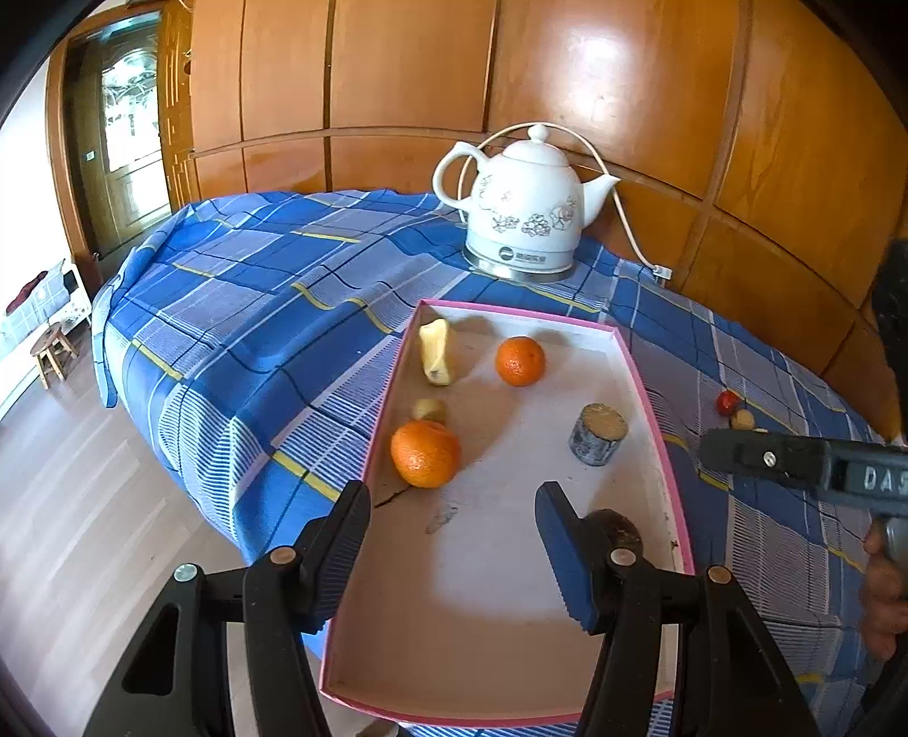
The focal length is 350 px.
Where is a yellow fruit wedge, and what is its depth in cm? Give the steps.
Pixel: (436, 336)
Opposite edges: (435, 320), (435, 385)
Size in the image = 385 - 320 = 65 px
Real size ~ 5.1 cm
Depth = focal length * real size / size in the image = 350 * 5.1 / 65 = 27.5 cm
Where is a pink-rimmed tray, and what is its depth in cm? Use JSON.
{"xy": [452, 625], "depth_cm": 15.0}
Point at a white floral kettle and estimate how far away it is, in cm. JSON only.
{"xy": [528, 206], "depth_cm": 34.2}
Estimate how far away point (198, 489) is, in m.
0.23
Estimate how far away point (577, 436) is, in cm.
22.3
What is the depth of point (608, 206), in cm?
46.1
